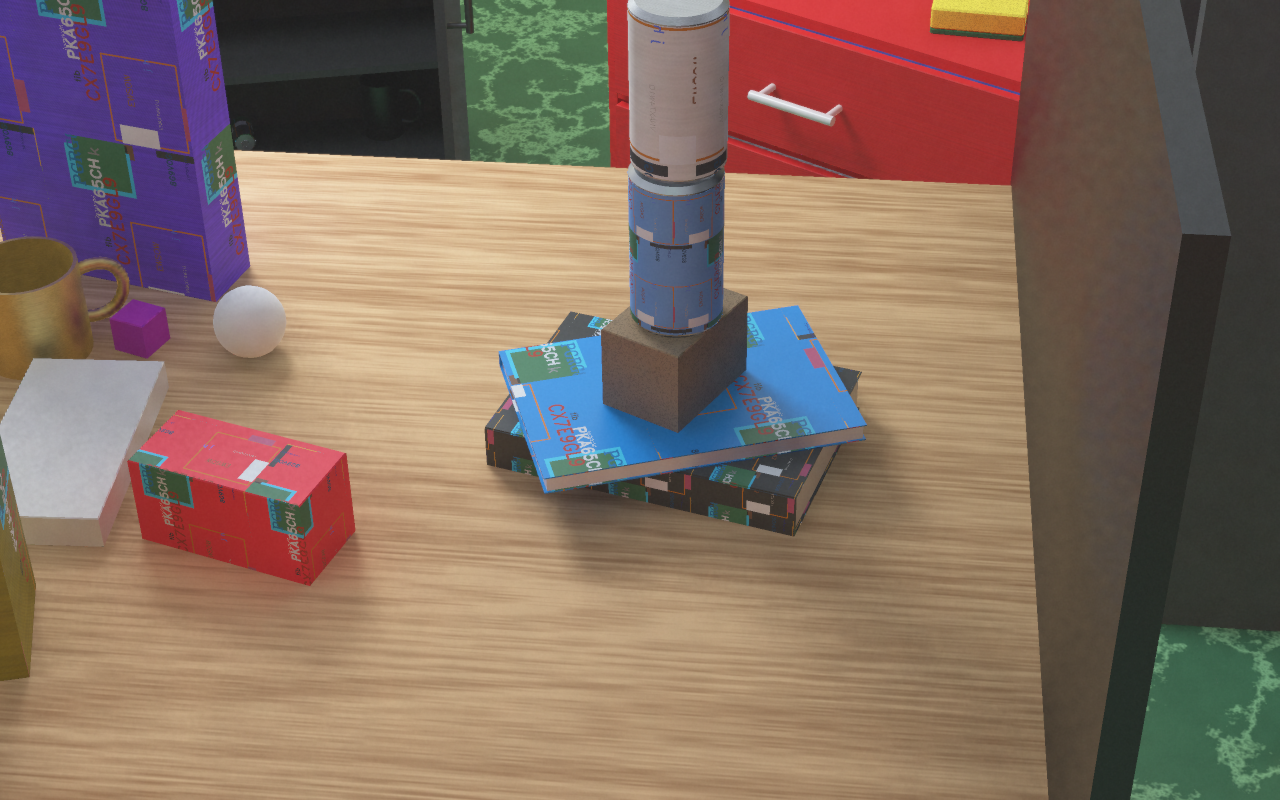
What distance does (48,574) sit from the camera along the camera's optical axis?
145.6 cm

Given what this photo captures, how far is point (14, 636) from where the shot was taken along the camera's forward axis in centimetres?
135.0

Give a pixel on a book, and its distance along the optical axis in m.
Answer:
(730, 429), 1.502 m

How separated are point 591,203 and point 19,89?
49.0 cm

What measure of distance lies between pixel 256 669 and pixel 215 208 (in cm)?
47.0

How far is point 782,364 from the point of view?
156.6 cm

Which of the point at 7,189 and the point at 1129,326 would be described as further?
the point at 7,189

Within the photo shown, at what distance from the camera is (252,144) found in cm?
335.9

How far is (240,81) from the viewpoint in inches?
124.86

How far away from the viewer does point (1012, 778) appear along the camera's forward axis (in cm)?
129.0

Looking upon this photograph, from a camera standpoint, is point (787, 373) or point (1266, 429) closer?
point (787, 373)

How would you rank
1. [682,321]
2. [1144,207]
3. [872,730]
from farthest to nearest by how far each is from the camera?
[682,321], [872,730], [1144,207]

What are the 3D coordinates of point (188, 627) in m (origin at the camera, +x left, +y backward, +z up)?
(0.302, -1.410, -0.152)

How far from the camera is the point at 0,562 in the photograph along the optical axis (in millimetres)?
1314

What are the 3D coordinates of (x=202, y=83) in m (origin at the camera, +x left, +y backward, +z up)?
(0.341, -1.641, 0.247)

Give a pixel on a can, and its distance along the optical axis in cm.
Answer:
(678, 88), 136.3 cm

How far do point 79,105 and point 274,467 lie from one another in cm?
40.7

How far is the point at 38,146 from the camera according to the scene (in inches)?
66.96

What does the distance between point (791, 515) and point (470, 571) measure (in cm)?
22.6
